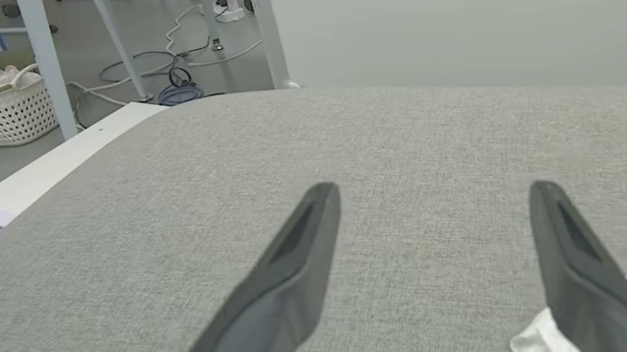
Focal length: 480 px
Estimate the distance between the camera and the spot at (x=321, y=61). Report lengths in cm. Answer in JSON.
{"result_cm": 70.7}
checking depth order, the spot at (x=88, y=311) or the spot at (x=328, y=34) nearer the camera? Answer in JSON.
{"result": "spot at (x=88, y=311)"}
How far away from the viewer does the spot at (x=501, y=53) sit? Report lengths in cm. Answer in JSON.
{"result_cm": 59.5}
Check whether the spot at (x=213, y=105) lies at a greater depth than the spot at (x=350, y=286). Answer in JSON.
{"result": true}
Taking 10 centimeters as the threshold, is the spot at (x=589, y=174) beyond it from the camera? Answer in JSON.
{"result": true}
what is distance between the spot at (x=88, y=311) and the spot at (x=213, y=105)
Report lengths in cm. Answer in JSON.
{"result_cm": 23.9}
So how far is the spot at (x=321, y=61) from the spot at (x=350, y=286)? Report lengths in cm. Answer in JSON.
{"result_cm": 52.3}
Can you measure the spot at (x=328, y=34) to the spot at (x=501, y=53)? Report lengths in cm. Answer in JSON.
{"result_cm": 24.1}
